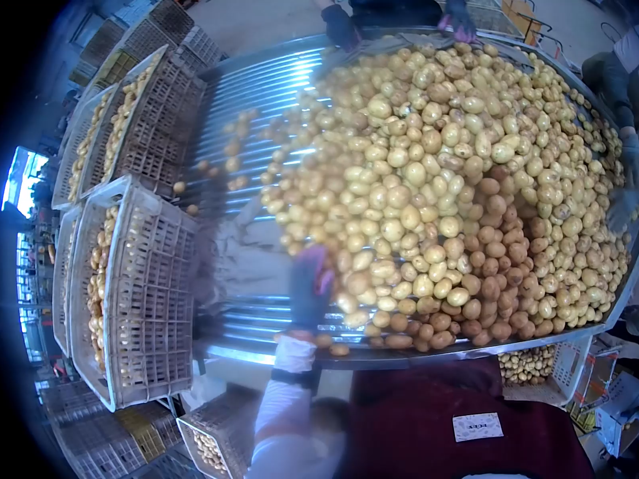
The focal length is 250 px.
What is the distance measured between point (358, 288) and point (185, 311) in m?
0.473

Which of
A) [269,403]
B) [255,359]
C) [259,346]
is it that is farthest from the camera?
[259,346]

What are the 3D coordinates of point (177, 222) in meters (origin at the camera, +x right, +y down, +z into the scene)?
(-0.370, -0.046, 0.559)

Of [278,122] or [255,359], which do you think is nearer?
[255,359]

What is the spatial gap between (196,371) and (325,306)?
628mm

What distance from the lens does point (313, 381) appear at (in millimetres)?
410

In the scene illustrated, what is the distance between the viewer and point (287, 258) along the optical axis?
0.550 metres

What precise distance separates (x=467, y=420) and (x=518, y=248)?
1.206 feet

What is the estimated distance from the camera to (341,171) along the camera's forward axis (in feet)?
1.682

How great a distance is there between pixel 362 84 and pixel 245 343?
710 millimetres

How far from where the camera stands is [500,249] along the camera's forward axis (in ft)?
1.318

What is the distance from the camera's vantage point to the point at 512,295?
39.4 cm

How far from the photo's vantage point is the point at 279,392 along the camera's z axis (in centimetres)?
36.6

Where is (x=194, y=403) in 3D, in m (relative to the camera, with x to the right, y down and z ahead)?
(-1.183, 1.426, 1.618)

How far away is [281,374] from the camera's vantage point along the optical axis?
391mm

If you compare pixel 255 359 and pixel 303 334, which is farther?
pixel 255 359

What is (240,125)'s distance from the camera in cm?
64.5

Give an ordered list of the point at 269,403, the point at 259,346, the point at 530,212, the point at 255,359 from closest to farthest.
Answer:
the point at 269,403 → the point at 530,212 → the point at 255,359 → the point at 259,346

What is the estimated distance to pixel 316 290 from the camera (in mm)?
457

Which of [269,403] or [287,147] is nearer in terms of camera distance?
[269,403]

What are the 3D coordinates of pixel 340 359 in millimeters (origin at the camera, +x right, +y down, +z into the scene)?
(38, 253, 472)

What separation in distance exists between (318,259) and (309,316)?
0.363 feet

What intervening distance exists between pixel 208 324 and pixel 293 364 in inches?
12.92
